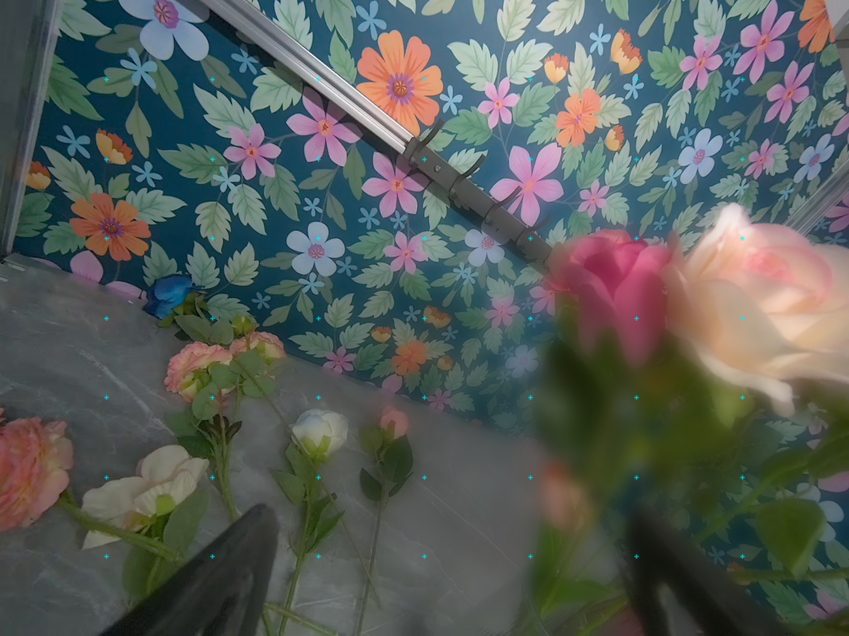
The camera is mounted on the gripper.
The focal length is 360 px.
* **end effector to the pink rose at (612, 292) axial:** 8.1 cm.
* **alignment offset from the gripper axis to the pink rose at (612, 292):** 6.8 cm to the right, 2.9 cm up.
